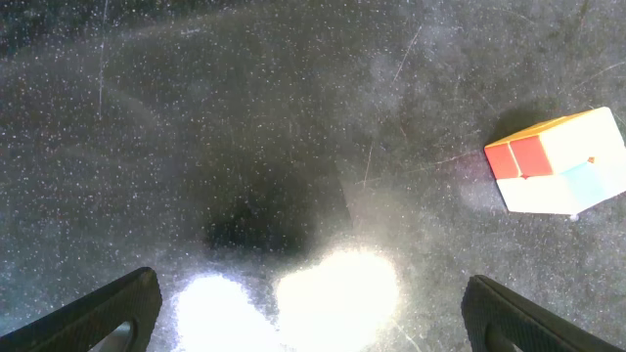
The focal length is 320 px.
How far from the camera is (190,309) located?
0.627 feet

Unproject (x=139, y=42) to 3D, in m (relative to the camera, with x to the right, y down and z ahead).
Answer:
(-0.107, -0.085, 0.198)

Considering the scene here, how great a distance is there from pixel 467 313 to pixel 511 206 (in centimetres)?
16.1

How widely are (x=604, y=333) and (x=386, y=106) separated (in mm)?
229

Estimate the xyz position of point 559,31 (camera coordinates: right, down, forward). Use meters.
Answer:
(0.191, -0.114, 0.245)

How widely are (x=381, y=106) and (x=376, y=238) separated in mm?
89

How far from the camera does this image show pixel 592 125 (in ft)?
0.606

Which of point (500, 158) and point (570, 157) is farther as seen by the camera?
point (500, 158)

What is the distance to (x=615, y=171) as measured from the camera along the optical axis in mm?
184

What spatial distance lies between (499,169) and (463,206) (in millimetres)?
35

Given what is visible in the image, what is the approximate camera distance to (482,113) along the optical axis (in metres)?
0.230

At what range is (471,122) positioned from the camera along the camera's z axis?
0.228 m

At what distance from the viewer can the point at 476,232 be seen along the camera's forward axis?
223 millimetres

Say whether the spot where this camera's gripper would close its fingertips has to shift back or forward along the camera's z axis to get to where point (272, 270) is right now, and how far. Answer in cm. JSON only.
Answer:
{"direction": "forward", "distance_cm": 10.0}

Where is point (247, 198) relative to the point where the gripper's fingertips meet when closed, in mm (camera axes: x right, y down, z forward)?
(-40, -18, 101)

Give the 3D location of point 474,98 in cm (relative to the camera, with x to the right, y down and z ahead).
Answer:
(11.8, -5.8, 23.0)

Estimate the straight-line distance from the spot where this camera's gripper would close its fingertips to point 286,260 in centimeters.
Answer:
10.5

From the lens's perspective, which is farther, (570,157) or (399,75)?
(399,75)

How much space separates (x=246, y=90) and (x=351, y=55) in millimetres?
75

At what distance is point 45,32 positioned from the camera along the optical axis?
0.190 metres

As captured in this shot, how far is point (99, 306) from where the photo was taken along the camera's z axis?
0.236 feet

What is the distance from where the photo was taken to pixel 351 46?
219 millimetres

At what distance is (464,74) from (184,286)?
236 millimetres

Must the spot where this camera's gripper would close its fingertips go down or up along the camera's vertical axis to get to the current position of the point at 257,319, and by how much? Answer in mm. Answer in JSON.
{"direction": "down", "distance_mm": 56}
